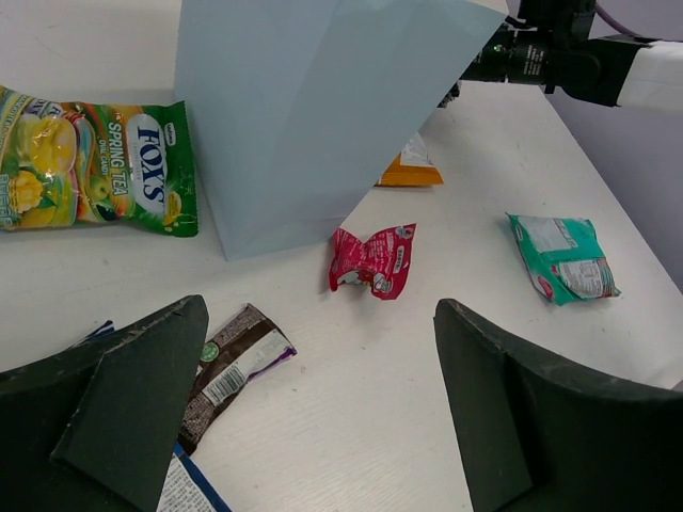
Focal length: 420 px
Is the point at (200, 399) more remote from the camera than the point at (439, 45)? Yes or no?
yes
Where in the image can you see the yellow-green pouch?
(92, 160)
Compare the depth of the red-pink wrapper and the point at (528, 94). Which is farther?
the point at (528, 94)
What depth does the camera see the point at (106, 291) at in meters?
approximately 0.34 meters
